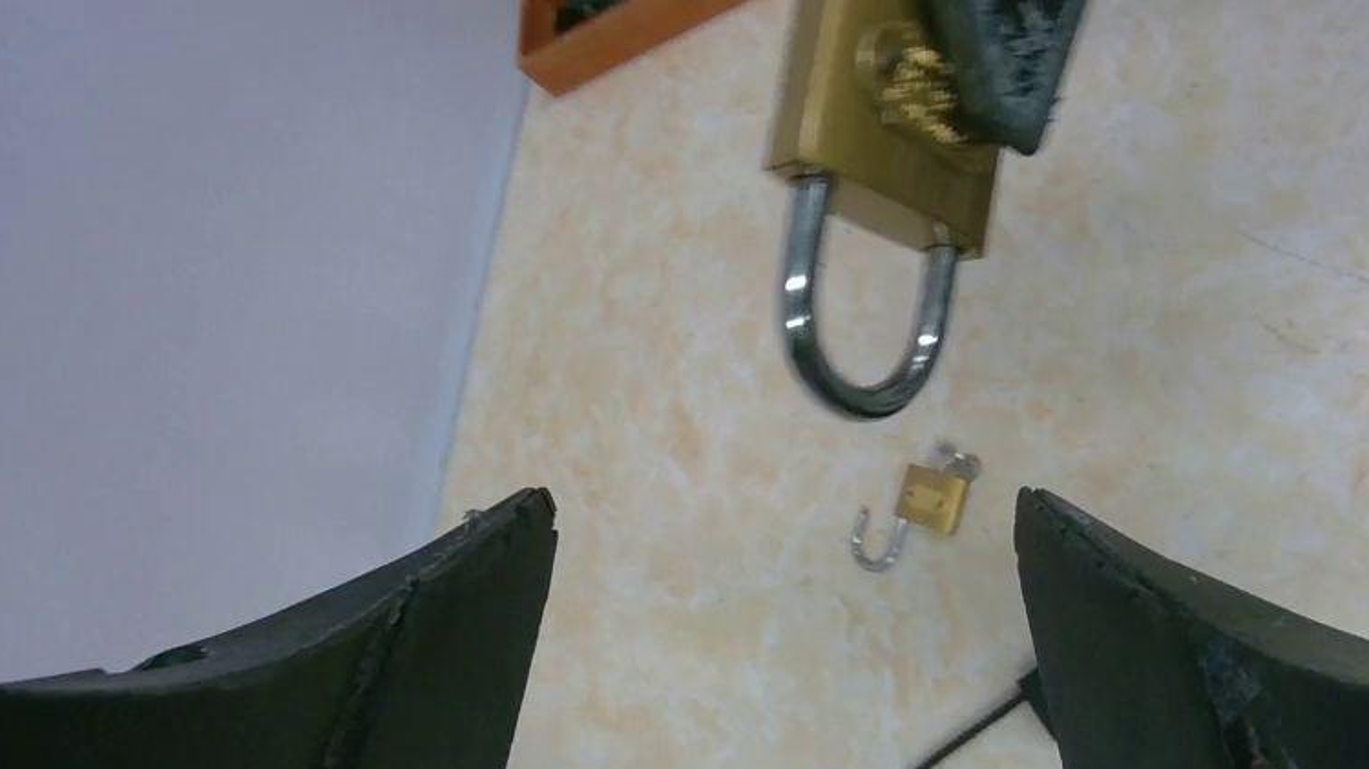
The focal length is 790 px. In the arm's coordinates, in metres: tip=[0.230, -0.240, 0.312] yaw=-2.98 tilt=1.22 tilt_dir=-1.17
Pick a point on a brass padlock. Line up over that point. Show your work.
Brass padlock: pixel (880, 161)
Spot straight below the gripper: (1110, 590)
Gap right in the picture ≈ 0.046 m (measured in the arm's xy plane; from this camera angle, the point appears left of the landing spot)
Gap up in the picture ≈ 0.031 m
Picture right, in the arm's axes = (cos(yaw), sin(yaw)) = (cos(-2.98), sin(-2.98)) = (-0.987, -0.161)
Picture up, in the arm's axes = (-sin(yaw), cos(yaw)) = (0.161, -0.987)
Move = gap right × picture right + gap up × picture up = 0.046 × (-0.987, -0.161) + 0.031 × (0.161, -0.987) = (-0.040, -0.038) m
New position = tip + move = (0.230, -0.240) + (-0.040, -0.038) = (0.190, -0.278) m
Length of the move = √((-0.040)² + (-0.038)²) = 0.055 m
Already lined up (within 0.02 m)? 0.055 ≥ 0.02, so no
